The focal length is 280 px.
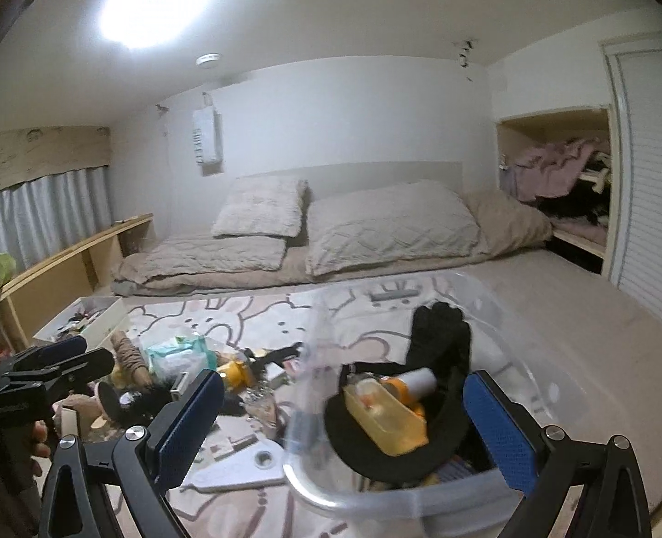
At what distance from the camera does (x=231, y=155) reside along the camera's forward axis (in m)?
1.30

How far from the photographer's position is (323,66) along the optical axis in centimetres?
114.1

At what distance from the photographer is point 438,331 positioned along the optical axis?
44.4 cm

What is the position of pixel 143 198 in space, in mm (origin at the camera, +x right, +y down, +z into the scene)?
(-1093, -427, 1361)

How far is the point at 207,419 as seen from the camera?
8.7 centimetres

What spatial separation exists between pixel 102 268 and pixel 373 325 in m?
1.36

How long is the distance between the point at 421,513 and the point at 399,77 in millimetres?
1543

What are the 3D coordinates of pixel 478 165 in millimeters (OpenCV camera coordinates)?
(775, -566, 1296)

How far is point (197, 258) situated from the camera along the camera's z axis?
41.55 inches

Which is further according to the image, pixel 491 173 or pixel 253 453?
pixel 491 173

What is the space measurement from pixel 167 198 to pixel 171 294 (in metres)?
0.65

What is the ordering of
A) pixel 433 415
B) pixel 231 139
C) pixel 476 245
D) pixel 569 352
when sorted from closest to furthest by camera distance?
pixel 433 415 → pixel 569 352 → pixel 476 245 → pixel 231 139

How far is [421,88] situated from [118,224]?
5.468ft

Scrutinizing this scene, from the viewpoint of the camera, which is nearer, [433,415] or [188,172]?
[433,415]

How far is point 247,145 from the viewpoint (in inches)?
50.58

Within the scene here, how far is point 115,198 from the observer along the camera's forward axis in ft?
4.42

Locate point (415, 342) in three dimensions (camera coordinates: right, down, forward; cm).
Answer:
(14.6, 12.6, 46.3)

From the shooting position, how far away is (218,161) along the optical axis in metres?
1.26

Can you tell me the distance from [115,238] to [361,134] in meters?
1.30

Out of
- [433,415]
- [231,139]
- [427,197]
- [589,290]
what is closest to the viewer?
[433,415]

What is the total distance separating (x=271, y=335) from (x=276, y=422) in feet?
1.09

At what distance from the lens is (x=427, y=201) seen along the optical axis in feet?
3.62

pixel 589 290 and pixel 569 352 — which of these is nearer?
pixel 569 352
